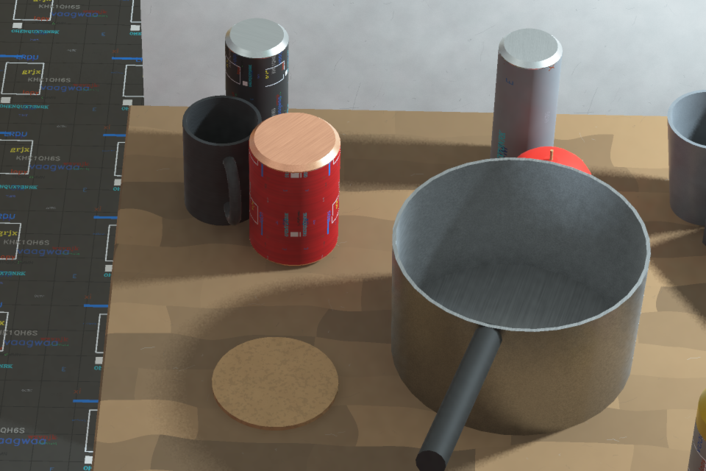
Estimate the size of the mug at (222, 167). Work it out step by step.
Actual size ≈ 10.8 cm
Opposite edges: (222, 96), (222, 225)
Apparent size = 225 − 96 = 129 px
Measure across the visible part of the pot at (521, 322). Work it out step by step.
Actual size ≈ 22.8 cm
Opposite edges: (521, 158), (521, 435)
Apparent size = 435 − 158 = 277 px
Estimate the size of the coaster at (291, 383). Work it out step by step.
Actual size ≈ 9.9 cm
Opposite edges: (212, 383), (337, 383)
Apparent size = 337 − 212 = 125 px
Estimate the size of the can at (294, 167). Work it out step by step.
Actual size ≈ 12.7 cm
Opposite edges: (294, 112), (294, 266)
Apparent size = 266 − 112 = 154 px
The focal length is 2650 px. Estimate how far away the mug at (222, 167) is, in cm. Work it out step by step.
Distance = focal length × actual size / apparent size = 2650 × 10.8 / 129 = 221.9 cm
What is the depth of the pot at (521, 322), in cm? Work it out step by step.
Distance = focal length × actual size / apparent size = 2650 × 22.8 / 277 = 218.1 cm
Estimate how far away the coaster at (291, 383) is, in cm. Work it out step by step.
Distance = focal length × actual size / apparent size = 2650 × 9.9 / 125 = 209.9 cm
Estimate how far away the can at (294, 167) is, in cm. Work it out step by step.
Distance = focal length × actual size / apparent size = 2650 × 12.7 / 154 = 218.5 cm
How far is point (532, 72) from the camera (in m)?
2.19
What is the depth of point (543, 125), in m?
2.23
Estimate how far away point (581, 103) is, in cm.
269.6
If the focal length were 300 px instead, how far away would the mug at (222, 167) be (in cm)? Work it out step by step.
Distance = focal length × actual size / apparent size = 300 × 10.8 / 129 = 25.1 cm
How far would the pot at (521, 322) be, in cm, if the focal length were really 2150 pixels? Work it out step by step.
Distance = focal length × actual size / apparent size = 2150 × 22.8 / 277 = 177.0 cm
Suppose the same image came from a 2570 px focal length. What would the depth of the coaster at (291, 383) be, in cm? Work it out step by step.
Distance = focal length × actual size / apparent size = 2570 × 9.9 / 125 = 203.5 cm
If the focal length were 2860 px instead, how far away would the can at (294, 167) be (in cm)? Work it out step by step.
Distance = focal length × actual size / apparent size = 2860 × 12.7 / 154 = 235.9 cm
